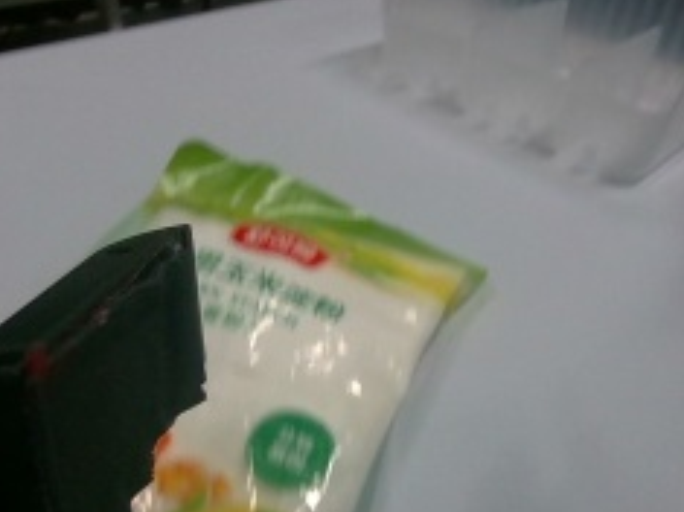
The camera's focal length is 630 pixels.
If I'm looking through this camera, how far away is the spot at [318, 414], in centimeters? 19.9 cm
Camera-to-spot at [344, 385] range, in centimeters? 20.9 cm
Tell me how far into the scene the spot at [339, 394] sits, measured from the camera. Report lengths in centimeters. 20.6 cm
Which is further off, the spot at [254, 443] or the spot at [589, 423]? The spot at [589, 423]
